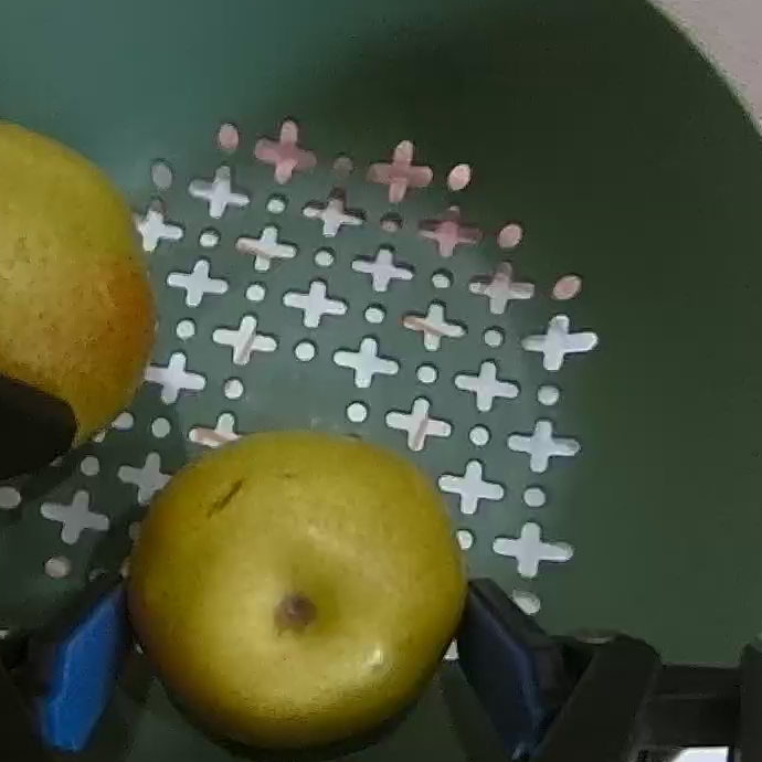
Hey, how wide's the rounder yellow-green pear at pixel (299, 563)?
51 millimeters.
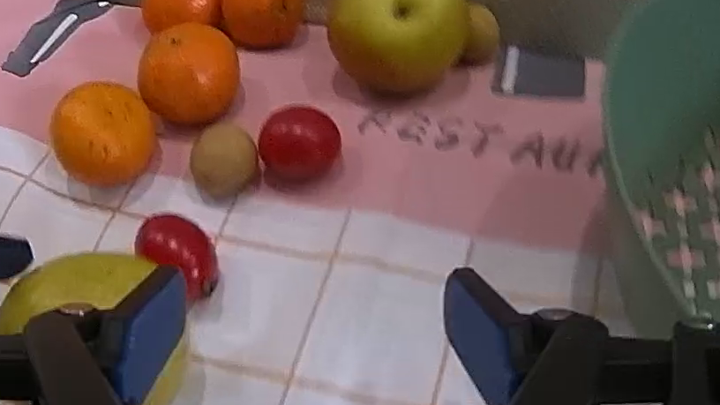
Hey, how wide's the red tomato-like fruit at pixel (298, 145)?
33 millimeters.
